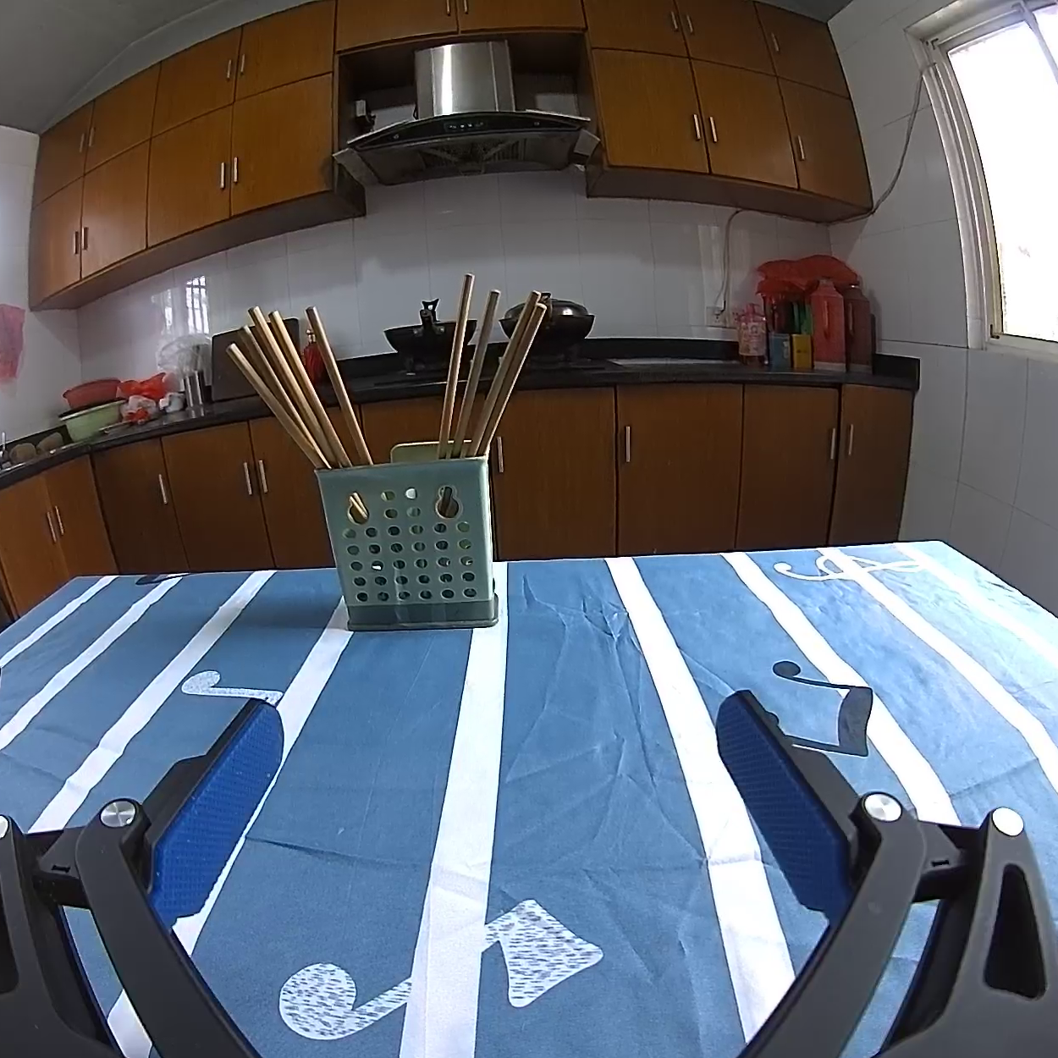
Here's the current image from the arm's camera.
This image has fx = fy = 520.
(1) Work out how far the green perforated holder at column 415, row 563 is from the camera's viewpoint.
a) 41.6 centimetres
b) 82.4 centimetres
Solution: a
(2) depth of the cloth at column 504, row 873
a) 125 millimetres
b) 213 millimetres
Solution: b
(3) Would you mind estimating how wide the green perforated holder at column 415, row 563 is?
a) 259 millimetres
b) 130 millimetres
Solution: b
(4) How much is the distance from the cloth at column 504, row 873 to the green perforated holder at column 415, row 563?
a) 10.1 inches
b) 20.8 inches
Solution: a
